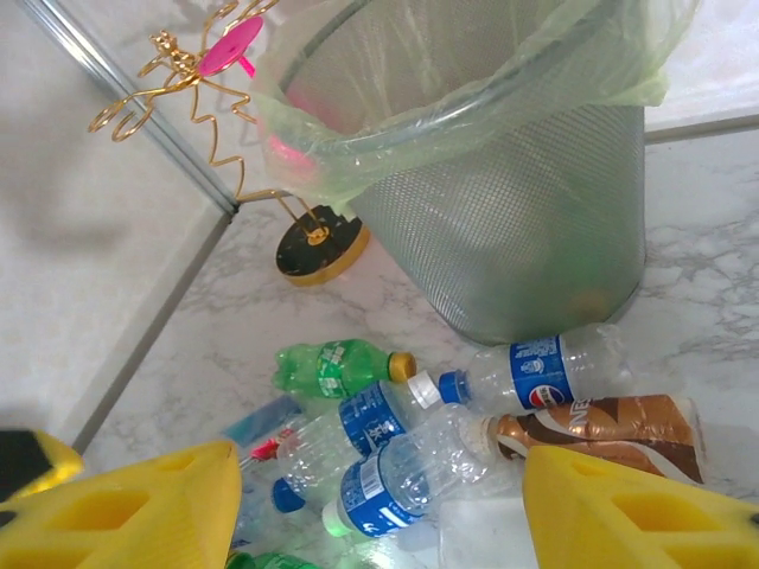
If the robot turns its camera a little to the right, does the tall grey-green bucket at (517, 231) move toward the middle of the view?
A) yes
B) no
A
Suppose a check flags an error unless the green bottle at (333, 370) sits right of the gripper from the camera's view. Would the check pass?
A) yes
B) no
B
